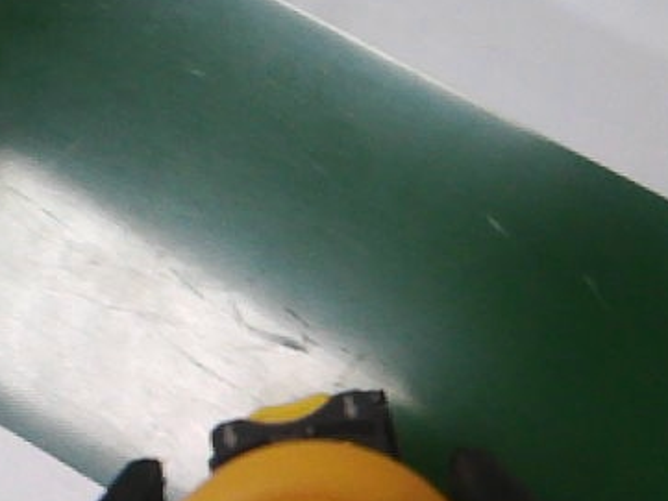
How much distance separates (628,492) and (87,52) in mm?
198

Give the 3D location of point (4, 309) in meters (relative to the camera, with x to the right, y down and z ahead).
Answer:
(-0.095, 0.017, 0.261)

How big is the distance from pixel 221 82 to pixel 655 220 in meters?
0.130

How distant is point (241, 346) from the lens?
25.6 cm

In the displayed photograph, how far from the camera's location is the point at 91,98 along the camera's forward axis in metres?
0.271

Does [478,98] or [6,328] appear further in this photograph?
[478,98]

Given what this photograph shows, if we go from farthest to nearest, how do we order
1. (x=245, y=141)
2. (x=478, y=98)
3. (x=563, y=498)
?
(x=478, y=98)
(x=245, y=141)
(x=563, y=498)

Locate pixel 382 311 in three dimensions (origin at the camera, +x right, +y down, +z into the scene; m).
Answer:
(0.013, 0.017, 0.256)

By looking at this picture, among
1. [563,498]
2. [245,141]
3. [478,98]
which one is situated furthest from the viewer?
[478,98]

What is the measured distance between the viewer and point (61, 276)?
262mm

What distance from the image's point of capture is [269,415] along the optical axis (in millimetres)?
111

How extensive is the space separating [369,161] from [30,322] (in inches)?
4.25

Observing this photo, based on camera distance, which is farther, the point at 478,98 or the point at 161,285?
the point at 478,98

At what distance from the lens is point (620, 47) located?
34.4 cm

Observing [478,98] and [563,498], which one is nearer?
[563,498]

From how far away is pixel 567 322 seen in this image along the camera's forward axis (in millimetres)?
253

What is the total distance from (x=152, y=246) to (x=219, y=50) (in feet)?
0.203

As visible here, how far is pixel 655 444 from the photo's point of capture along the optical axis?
24.7cm

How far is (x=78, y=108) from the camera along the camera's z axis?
0.271 meters

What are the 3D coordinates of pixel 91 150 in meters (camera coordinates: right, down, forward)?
(-0.072, -0.030, 0.268)

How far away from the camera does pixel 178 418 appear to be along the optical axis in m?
0.252

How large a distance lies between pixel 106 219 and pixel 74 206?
1.0cm

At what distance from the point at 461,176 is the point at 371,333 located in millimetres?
52
